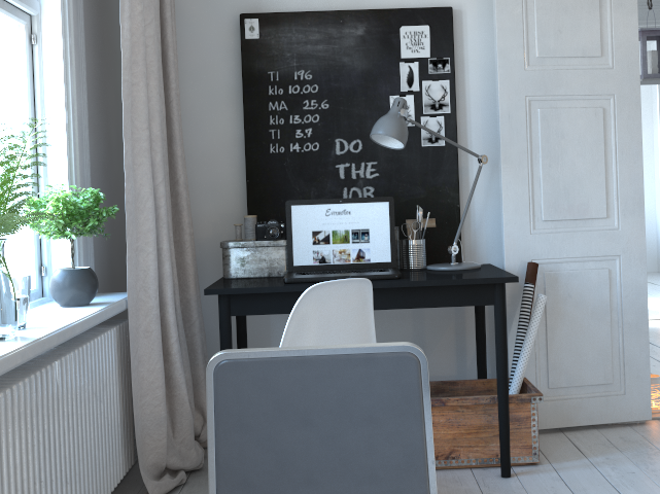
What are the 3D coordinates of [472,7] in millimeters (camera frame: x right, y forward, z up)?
(644, 4071, 1084)

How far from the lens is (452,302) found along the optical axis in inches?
135

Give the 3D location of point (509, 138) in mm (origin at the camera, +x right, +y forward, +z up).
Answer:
(780, 3930, 473)

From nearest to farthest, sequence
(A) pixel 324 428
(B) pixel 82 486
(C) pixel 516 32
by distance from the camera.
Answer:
(A) pixel 324 428
(B) pixel 82 486
(C) pixel 516 32

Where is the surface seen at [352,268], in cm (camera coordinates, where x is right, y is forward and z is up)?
(9, 376, -9)

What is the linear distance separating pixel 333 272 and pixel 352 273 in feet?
0.45

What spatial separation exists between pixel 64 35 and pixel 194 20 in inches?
37.4

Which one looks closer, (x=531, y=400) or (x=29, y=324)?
(x=29, y=324)

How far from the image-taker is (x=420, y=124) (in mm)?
4045

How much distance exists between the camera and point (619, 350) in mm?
4058

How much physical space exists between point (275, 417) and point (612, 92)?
2.79 meters

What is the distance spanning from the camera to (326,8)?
4080 mm

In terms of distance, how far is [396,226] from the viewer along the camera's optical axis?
3.91m

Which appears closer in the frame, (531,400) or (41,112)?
(41,112)

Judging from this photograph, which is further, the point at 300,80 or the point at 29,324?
the point at 300,80

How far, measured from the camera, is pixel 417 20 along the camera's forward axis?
402 cm

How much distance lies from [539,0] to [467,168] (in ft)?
2.62

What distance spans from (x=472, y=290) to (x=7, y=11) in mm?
1882

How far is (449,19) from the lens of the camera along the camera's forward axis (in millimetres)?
4019

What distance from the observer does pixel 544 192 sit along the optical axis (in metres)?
3.97

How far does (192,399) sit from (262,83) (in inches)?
55.0

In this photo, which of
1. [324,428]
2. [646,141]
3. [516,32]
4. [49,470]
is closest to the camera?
[324,428]

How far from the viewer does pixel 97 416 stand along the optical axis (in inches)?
119
